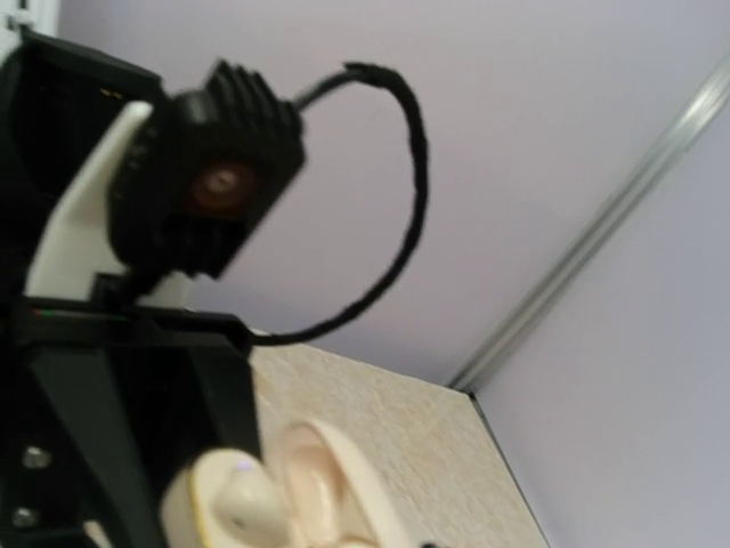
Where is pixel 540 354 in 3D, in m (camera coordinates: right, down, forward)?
(0.281, 0.124, 0.878)

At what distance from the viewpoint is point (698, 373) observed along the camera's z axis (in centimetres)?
66.3

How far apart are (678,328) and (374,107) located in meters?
0.482

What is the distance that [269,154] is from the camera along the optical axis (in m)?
0.130

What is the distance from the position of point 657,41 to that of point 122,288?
0.757 meters

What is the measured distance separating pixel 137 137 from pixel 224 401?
7.2cm

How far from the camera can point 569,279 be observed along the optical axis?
870 millimetres

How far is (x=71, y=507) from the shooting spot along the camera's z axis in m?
0.137

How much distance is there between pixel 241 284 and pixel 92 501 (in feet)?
2.046

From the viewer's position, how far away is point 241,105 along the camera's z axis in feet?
0.395

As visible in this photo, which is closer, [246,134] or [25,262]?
[246,134]

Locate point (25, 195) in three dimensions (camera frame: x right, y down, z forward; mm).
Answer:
(-113, -27, 180)

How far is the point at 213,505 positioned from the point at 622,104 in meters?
0.778

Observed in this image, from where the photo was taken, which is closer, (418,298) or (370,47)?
(370,47)

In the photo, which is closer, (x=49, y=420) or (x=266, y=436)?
(x=49, y=420)

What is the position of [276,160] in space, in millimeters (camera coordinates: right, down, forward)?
(-19, -26, 133)

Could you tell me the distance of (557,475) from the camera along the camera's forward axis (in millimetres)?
781

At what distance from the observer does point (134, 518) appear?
0.114 meters

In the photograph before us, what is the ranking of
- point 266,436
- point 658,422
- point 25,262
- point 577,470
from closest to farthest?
point 25,262
point 266,436
point 658,422
point 577,470

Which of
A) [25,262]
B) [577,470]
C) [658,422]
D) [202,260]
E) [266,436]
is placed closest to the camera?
[202,260]

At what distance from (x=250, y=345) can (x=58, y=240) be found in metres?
0.075

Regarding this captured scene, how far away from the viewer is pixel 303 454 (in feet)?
0.412

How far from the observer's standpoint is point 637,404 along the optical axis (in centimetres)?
72.0
